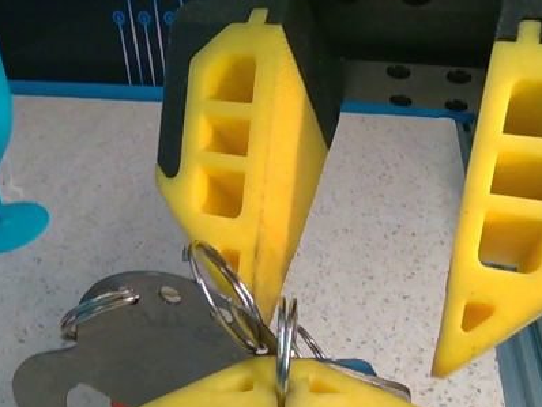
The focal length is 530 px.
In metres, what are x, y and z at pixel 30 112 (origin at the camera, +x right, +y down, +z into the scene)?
(-0.311, -0.118, 0.683)

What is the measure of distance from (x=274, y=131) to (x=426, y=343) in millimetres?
288

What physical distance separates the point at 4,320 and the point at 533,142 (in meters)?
0.392

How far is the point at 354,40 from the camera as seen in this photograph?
0.136 meters

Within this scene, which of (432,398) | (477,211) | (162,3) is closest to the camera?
(477,211)

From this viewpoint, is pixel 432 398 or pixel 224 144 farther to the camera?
pixel 432 398

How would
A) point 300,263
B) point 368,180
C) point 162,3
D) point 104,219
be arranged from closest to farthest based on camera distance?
point 300,263, point 104,219, point 368,180, point 162,3

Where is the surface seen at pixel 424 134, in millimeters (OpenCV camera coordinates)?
(173, -78, 596)

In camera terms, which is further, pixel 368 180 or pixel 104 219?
pixel 368 180

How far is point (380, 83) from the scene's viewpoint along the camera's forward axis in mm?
147

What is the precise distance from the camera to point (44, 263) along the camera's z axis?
0.437 metres

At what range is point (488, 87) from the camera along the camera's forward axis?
92 mm

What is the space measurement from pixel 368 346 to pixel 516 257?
0.878 feet

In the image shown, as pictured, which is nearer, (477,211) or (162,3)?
(477,211)

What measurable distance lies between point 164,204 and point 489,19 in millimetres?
413

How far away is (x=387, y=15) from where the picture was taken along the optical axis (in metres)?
0.124

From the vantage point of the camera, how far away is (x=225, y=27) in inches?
4.33

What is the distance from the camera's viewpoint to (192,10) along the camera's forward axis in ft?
0.371

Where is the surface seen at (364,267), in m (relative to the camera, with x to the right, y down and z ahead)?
(0.074, 0.050, 0.419)

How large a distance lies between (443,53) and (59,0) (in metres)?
0.713

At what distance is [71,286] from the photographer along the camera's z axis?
16.26 inches

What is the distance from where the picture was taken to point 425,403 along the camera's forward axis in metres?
0.317
